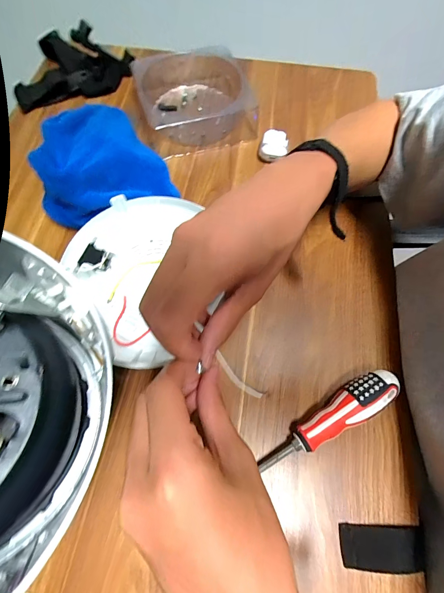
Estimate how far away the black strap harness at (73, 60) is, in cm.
49.6
